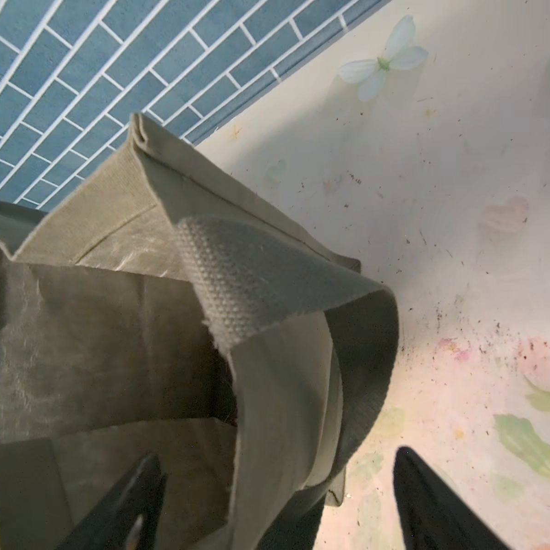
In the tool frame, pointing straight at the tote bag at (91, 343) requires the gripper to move down.
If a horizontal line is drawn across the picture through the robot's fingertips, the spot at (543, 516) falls below it.
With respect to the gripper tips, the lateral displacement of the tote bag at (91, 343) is 15.4 cm left.
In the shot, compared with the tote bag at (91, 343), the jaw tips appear lower.
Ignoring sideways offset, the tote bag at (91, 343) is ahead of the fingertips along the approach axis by 15.2 cm.
